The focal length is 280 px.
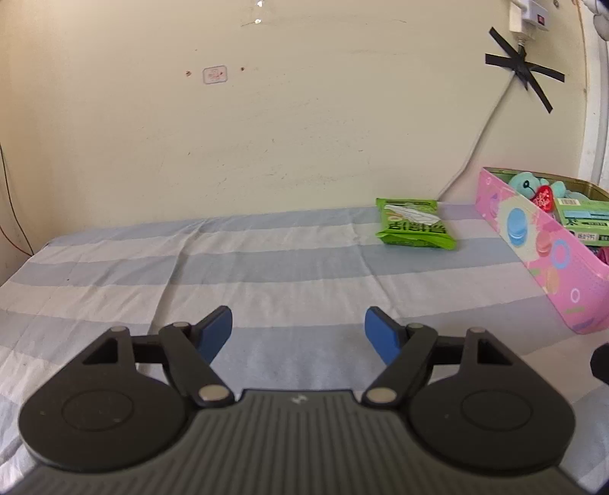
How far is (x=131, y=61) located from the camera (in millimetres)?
300

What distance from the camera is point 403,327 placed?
0.337 feet

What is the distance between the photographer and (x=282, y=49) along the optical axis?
31.3 cm

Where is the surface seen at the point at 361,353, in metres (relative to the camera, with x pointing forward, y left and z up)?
(0.189, -0.046, -0.078)

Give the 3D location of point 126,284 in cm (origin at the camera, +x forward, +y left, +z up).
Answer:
(28.2, 19.6, -4.5)

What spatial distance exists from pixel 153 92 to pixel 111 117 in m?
0.09

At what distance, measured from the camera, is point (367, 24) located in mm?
292

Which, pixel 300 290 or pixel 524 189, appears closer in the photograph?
pixel 300 290

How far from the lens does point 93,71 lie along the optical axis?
29.5cm

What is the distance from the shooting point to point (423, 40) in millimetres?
299

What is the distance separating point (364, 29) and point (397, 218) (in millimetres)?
263

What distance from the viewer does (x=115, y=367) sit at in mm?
61

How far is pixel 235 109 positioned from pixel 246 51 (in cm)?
8.6

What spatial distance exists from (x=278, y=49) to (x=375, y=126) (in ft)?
0.57

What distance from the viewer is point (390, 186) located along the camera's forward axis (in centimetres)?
41.7

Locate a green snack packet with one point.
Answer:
(415, 225)

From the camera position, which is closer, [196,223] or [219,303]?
[219,303]

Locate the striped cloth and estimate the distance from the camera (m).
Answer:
(228, 274), 0.287 m

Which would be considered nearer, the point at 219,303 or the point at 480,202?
the point at 219,303
